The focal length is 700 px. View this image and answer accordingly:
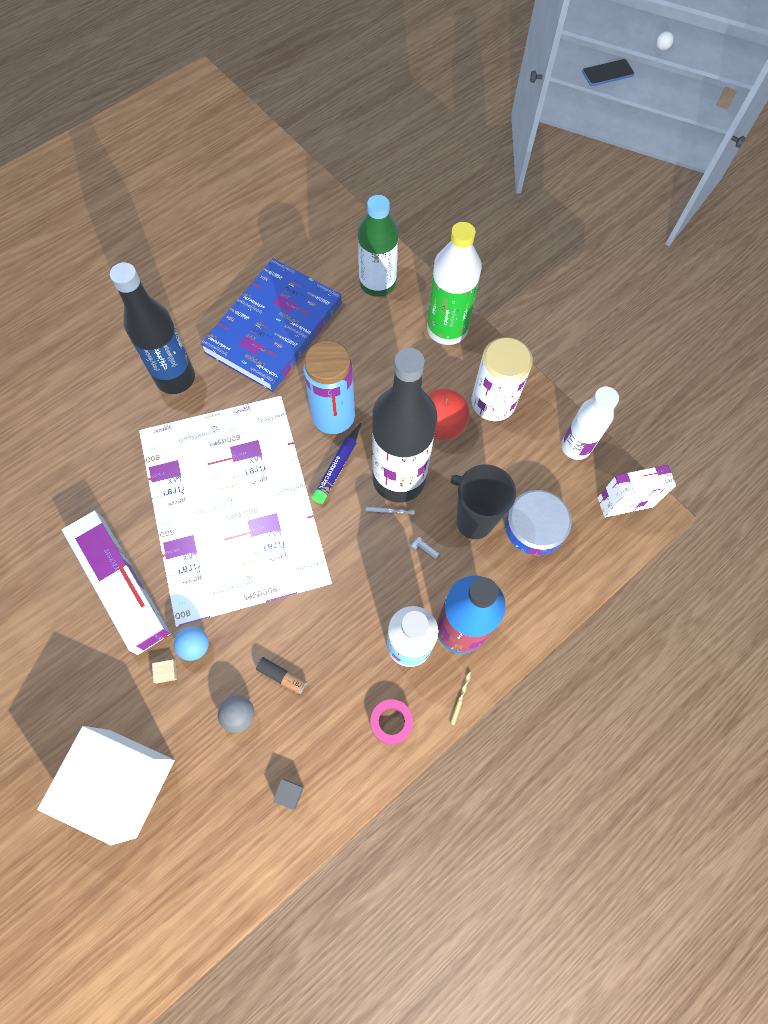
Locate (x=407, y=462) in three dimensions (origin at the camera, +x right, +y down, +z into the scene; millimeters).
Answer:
(29, -60, 849)

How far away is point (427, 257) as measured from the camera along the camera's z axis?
2.028 m

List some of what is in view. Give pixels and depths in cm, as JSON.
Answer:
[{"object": "cup", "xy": [484, 499], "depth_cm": 94.7}, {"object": "cube", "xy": [288, 794], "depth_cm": 81.8}]

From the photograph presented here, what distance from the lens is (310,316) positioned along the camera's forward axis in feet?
3.456

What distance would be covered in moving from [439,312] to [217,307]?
0.350 m

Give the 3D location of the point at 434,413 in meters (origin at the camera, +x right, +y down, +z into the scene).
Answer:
(0.058, -0.114, 0.805)

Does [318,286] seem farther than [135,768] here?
Yes

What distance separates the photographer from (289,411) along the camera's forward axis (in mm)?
1023

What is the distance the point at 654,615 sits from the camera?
1.670m

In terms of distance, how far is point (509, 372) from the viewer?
2.986 ft

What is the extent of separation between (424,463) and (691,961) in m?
1.256

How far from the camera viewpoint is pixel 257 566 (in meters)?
0.940

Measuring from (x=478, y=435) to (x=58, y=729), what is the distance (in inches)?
26.67

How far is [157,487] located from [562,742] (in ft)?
3.542

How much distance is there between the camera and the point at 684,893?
1.465 m

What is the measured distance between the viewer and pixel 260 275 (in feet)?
3.538

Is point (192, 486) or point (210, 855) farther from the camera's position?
point (192, 486)

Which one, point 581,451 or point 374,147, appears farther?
point 374,147
